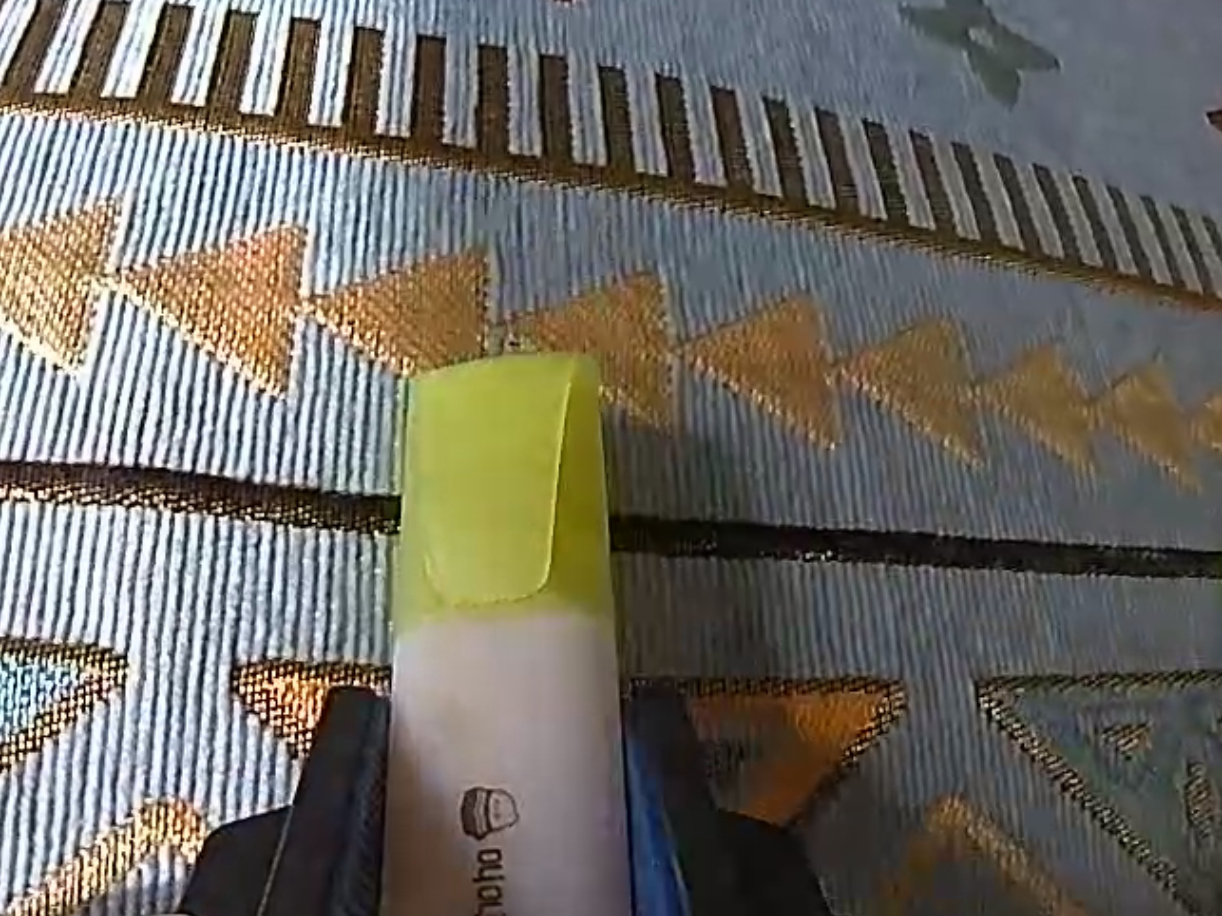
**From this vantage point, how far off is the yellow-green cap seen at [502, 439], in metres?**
0.134 metres

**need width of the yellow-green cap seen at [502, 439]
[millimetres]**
23 millimetres

